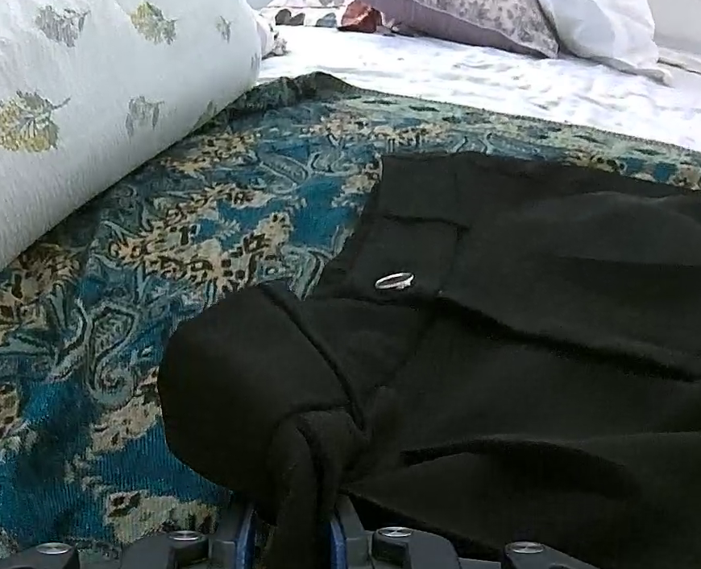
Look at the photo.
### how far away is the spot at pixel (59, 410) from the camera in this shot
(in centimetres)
Roughly 19.3 centimetres.

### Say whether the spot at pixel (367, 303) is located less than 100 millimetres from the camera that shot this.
no

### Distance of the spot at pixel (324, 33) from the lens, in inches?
Approximately 43.1 inches.

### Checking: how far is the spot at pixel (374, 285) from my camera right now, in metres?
Close to 0.268 metres.

